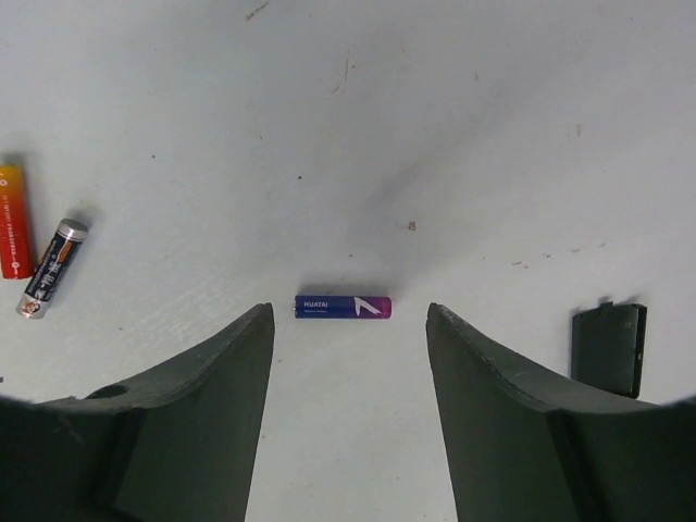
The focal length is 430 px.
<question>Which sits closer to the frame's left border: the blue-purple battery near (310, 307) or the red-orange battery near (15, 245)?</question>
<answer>the red-orange battery</answer>
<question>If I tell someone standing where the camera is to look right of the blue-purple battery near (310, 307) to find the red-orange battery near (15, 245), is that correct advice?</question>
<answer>no</answer>
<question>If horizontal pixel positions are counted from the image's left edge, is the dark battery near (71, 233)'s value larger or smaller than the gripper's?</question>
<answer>smaller</answer>
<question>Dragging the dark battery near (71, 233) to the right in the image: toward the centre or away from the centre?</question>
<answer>toward the centre</answer>
